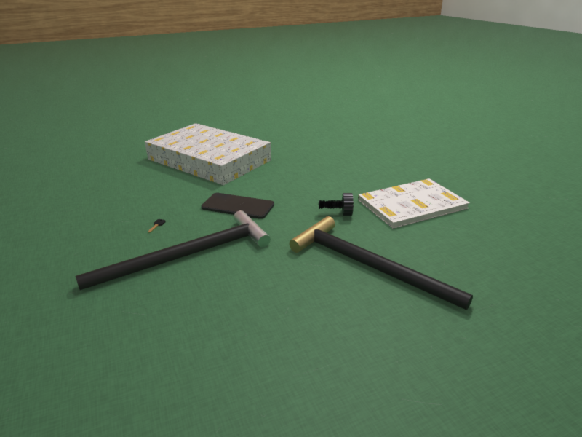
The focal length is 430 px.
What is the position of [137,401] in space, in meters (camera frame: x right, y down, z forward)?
(-0.189, 0.226, 0.528)

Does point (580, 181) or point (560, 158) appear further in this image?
point (560, 158)

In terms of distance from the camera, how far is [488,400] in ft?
1.712

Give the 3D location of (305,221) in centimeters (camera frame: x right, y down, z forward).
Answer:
(3.1, 0.5, 89.4)

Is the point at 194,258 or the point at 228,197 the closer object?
the point at 194,258

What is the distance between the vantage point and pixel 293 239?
2.578 feet

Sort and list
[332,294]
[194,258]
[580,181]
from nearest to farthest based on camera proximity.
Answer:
[332,294] → [194,258] → [580,181]

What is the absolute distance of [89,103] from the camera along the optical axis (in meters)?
1.702

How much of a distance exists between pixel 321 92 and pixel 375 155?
0.706 m

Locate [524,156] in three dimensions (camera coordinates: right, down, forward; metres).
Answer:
(0.640, -0.168, 1.171)

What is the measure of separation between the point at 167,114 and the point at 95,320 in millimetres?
1056

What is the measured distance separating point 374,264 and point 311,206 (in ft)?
0.841

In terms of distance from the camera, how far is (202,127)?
1.263 m

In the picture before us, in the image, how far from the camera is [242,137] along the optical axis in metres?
1.183

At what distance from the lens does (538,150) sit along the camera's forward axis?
1210 mm

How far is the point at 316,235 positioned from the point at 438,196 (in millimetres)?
325

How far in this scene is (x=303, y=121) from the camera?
146.5 centimetres

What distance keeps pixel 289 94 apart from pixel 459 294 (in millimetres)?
1312

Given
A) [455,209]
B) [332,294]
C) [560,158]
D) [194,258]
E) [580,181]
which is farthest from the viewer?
[560,158]

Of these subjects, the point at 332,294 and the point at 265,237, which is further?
the point at 265,237

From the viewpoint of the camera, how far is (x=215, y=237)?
804 millimetres

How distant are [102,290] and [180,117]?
37.09 inches

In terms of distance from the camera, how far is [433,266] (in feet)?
2.478
